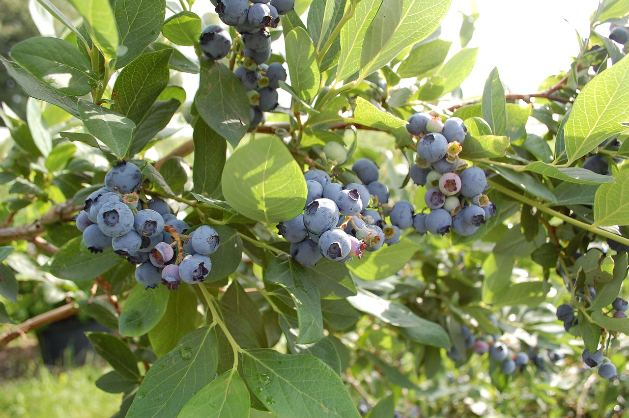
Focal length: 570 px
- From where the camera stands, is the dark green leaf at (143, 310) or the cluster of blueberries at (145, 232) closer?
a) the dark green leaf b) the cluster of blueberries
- b
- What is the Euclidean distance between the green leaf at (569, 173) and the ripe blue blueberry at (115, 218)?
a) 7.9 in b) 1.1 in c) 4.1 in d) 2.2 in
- a
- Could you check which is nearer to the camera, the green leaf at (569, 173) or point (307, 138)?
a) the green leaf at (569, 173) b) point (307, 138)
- a
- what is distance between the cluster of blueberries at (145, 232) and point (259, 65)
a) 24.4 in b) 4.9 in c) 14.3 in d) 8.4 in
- b
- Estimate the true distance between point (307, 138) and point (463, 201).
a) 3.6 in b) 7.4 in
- a
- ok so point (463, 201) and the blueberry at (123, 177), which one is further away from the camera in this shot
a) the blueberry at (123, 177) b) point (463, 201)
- b
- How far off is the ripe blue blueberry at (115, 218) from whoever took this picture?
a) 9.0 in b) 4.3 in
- a
